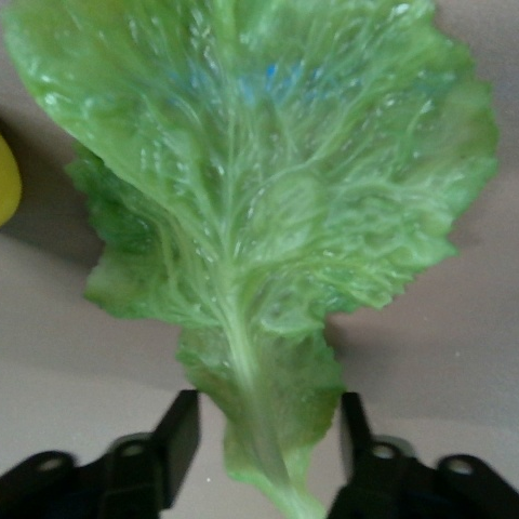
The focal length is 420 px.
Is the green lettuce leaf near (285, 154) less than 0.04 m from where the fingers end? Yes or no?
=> No.
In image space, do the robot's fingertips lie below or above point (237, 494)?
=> Above.
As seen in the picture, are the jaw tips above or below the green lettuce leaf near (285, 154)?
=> Below.
